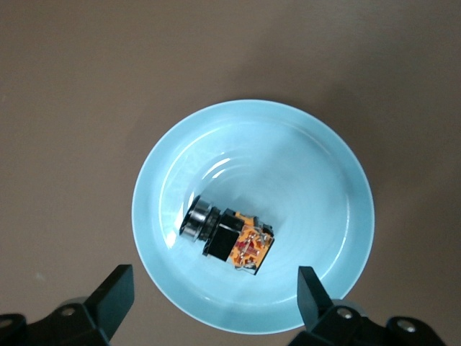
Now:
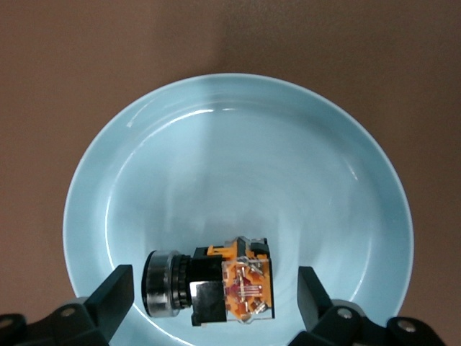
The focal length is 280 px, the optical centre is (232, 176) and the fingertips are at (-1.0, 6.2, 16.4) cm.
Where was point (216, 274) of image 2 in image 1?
[236, 230]
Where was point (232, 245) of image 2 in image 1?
[250, 218]
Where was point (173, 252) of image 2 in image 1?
[213, 203]
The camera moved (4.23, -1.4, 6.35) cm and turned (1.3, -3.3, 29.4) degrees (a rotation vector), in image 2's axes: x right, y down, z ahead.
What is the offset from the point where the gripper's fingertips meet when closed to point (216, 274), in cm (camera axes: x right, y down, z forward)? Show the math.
Match in image 1: (236, 230)
Lens distortion: small
Without the rotation = (236, 230) rotated by (-1.3, 3.3, -29.4) degrees = (279, 224)
Shift in x = 279 − 216 = 63 px
Pixels from centre = 279 − 232 = 47 px
Depth = (focal length × move right − pixels from centre × move ahead) / shift = (280 × 4.23 − 47 × 6.35) / 63 = (1184.4 − 298.45) / 63 = 885.95 / 63 = 14.1 cm
Right of the camera = (x − centre x) × depth / focal length = (216 − 232) × 14.1 / 280 = -0.8 cm
Down from the camera = (y − centre y) × depth / focal length = (274 − 176) × 14.1 / 280 = 4.9 cm
Offset = (right, down, depth) − fingertips = (-0.8, 4.9, 14.1) − (-1.0, 6.2, 16.4) = (0.2, -1.3, -2.3) cm
Between the fingers? maybe
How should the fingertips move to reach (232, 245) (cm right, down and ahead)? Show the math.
Match in image 1: (250, 218)
Lens distortion: small
Without the rotation = (250, 218) rotated by (-1.3, 3.3, -29.4) degrees = (286, 206)
Shift in x = 286 − 232 = 54 px
Pixels from centre = 286 − 232 = 54 px
Depth = (focal length × move right − pixels from centre × move ahead) / shift = (280 × 4.23 − 54 × 6.35) / 54 = (1184.4 − 342.9) / 54 = 841.5 / 54 = 15.6 cm
Right of the camera = (x − centre x) × depth / focal length = (232 − 232) × 15.6 / 280 = 0.0 cm
Down from the camera = (y − centre y) × depth / focal length = (245 − 176) × 15.6 / 280 = 3.8 cm
Offset = (right, down, depth) − fingertips = (0.0, 3.8, 15.6) − (-1.0, 6.2, 16.4) = (1.0, -2.4, -0.8) cm
Between the fingers? no
